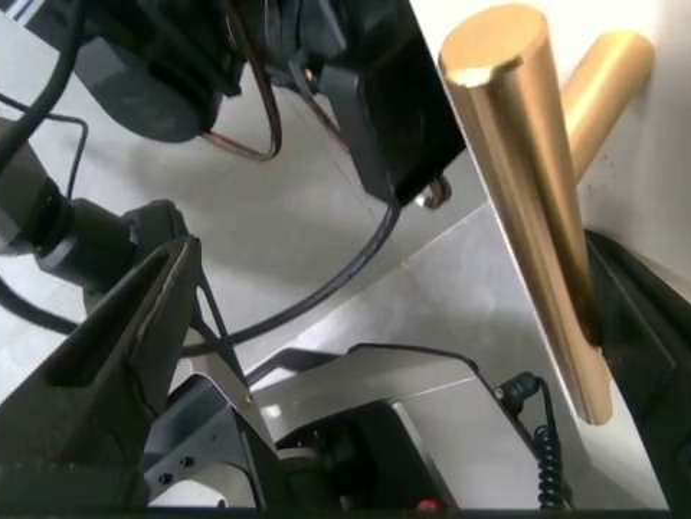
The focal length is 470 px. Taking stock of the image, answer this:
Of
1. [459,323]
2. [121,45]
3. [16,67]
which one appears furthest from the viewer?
[459,323]

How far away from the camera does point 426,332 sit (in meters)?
0.91

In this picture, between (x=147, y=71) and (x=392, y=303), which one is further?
(x=392, y=303)

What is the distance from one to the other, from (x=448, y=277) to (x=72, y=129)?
2.193ft

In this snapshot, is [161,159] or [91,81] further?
[161,159]

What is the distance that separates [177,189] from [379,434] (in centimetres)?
44.0

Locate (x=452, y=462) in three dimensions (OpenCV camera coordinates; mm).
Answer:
(122, 230, 530)

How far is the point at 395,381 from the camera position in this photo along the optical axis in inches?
23.41

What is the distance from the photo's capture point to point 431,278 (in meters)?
0.94

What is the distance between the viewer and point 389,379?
0.60m

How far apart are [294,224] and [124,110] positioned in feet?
1.81

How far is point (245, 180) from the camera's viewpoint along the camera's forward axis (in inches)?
28.02

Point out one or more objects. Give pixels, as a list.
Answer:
- brass handle [523,202]

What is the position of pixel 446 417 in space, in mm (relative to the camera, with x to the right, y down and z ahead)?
(120, 186, 550)

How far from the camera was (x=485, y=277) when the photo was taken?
0.87 metres

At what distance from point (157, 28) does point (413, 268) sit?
802 millimetres

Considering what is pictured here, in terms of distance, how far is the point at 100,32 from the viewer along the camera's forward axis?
0.718ft

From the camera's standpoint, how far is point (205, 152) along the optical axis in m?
0.66
